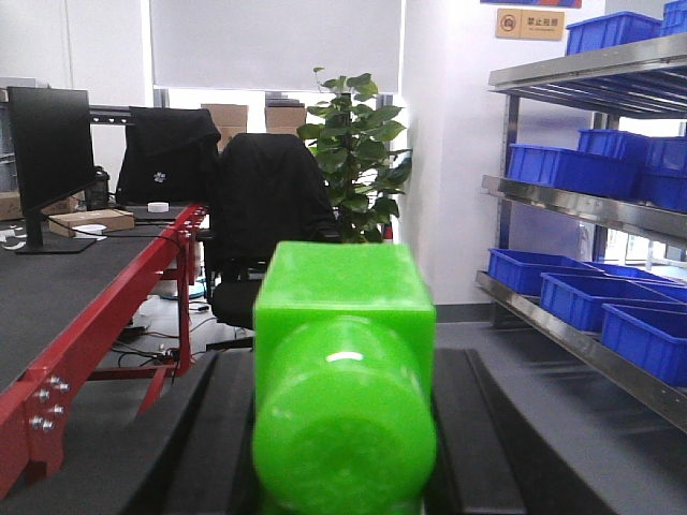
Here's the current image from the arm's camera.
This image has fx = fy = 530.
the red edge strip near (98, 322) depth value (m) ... 1.04
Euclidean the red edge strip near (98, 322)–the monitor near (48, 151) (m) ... 0.65
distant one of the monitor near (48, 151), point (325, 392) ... monitor near (48, 151)
